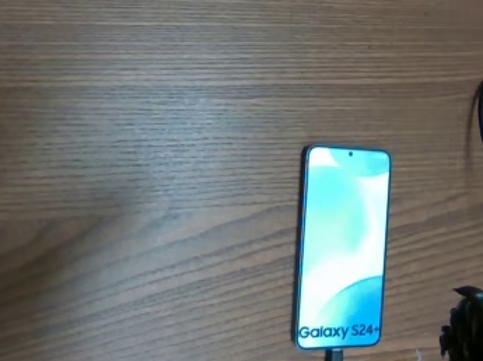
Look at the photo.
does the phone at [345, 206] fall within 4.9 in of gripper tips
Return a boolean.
False
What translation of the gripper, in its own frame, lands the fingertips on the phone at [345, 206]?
Right by 4.4 in, down by 4.4 in, forward by 9.2 in
